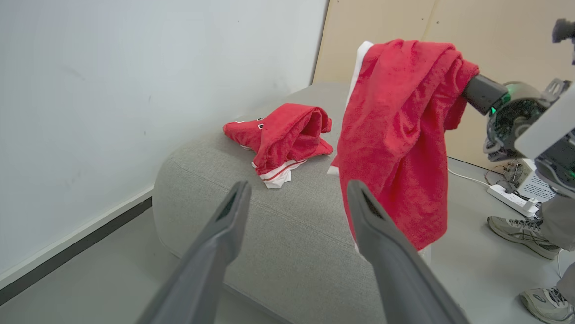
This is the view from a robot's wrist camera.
Camera distance of pixel (173, 188) (inches)? No need to be exact.
19
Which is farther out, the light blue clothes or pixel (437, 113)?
no light blue clothes in this image
